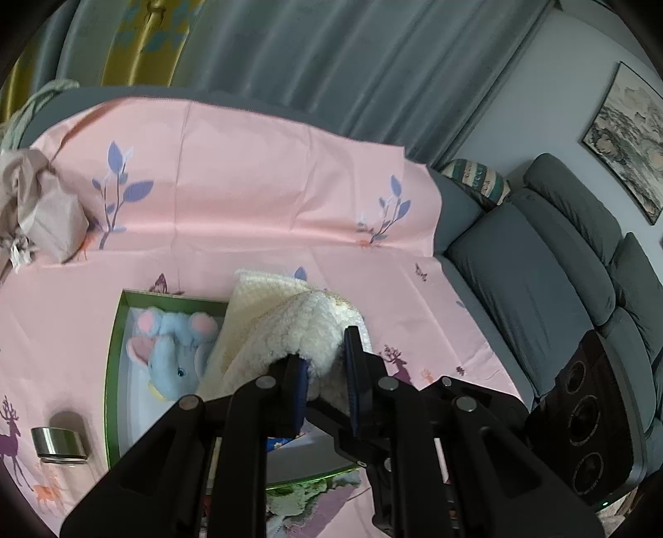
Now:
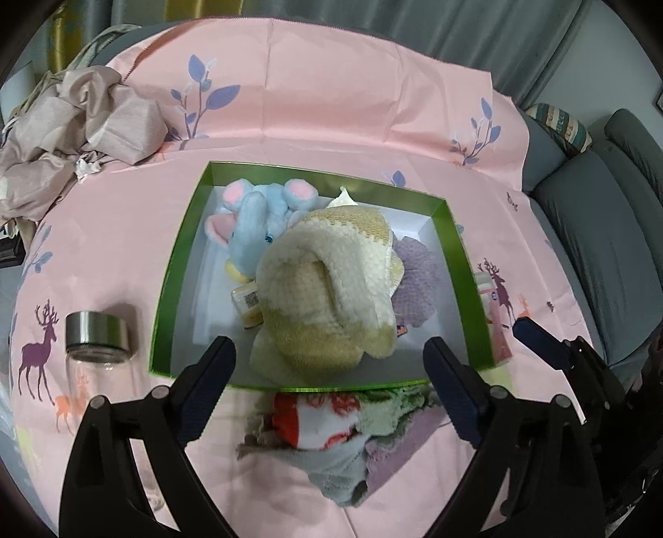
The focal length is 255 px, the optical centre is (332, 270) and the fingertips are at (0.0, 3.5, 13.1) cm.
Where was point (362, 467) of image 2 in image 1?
[285, 537]
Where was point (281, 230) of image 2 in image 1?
[190, 362]
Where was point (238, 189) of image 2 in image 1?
[150, 318]
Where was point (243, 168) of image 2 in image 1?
[152, 298]
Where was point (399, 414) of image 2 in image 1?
[305, 498]
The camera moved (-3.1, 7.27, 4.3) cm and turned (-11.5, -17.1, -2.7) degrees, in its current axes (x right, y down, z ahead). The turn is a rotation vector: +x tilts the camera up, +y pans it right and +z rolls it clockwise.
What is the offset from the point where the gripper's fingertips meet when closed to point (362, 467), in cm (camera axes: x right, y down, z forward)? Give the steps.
Match in image 1: (285, 537)
Lens distortion: too large to triangulate
Depth by eye ≈ 15.4 cm
Right of the camera ≈ 2.3 cm
Down from the camera ≈ 15.4 cm
From the fingertips = (right, down, depth) − fingertips = (2.3, 15.4, 15.4) − (0.0, 3.5, 13.1) = (2.3, 11.9, 2.3) cm
If I closed now, would that point be between the fingertips? no
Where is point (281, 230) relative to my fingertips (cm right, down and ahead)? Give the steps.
Match in image 1: (190, 362)
Lens distortion: too large to triangulate
Depth by eye ≈ 20.7 cm
Right of the camera ≈ -4.2 cm
Down from the camera ≈ -3.4 cm
From the fingertips = (right, down, depth) − fingertips = (-4.2, -3.4, 20.7) − (0.0, 3.5, 13.1) = (-4.2, -6.9, 7.6) cm
If I closed now, would that point be between the fingertips? no
